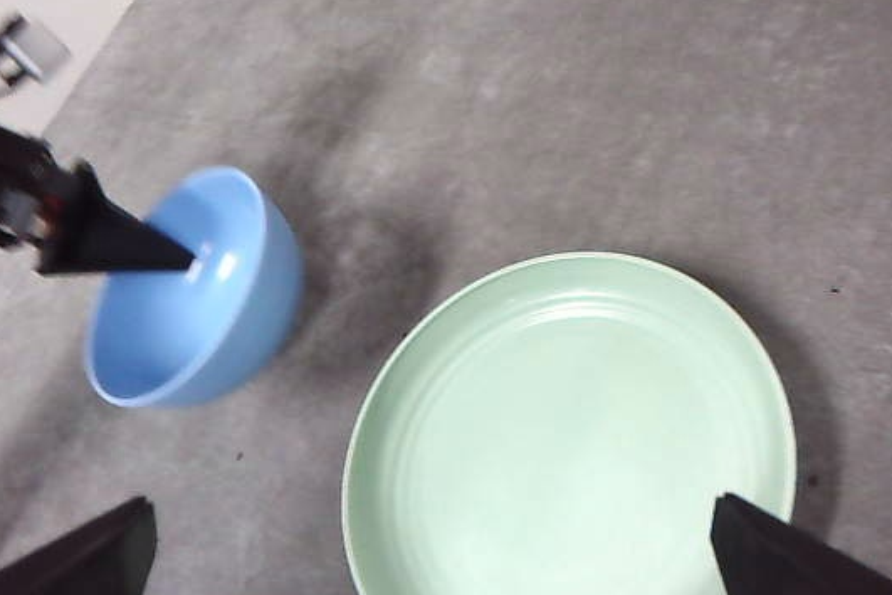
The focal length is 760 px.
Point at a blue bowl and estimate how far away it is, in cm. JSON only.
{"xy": [178, 338], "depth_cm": 46.5}
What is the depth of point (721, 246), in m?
0.352
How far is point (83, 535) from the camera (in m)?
0.106
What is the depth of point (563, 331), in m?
0.364
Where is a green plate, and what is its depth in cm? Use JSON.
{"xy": [551, 436], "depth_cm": 34.6}
